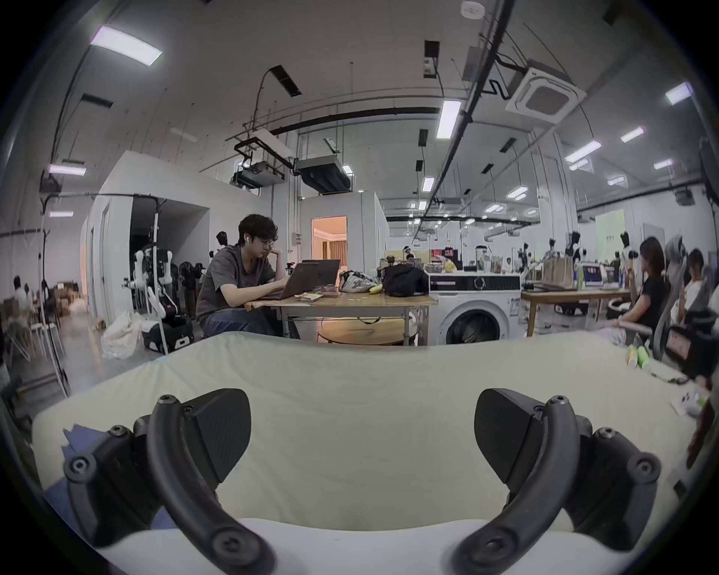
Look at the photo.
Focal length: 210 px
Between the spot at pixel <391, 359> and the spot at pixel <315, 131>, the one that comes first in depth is the spot at pixel <391, 359>.
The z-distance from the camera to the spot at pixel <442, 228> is 23.9 feet.
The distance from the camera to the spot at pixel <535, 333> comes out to 7.0 feet.
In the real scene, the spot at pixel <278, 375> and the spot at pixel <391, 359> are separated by 1.3 feet, point to point.
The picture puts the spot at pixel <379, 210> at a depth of 21.4 feet.
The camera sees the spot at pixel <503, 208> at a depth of 21.7 feet.
